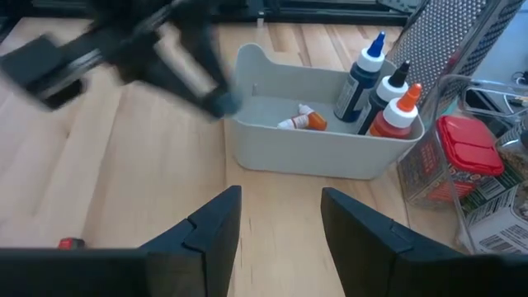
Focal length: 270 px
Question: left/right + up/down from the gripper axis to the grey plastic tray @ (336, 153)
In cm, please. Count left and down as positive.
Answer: -6.4, 4.3

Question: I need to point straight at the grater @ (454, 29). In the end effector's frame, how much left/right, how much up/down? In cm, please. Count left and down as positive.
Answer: -20.2, -7.8

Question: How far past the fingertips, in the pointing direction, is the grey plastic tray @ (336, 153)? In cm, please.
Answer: 15.6

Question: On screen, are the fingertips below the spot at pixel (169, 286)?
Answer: no

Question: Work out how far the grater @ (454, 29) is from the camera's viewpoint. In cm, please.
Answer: 29.4

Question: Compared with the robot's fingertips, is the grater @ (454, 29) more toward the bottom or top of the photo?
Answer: top

